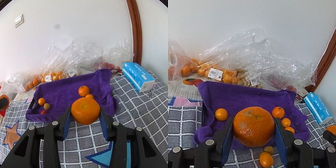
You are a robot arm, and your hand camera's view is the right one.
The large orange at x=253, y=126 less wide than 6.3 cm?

Yes.

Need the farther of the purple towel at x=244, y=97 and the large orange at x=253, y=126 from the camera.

The purple towel.

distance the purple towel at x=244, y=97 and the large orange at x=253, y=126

~31 cm.

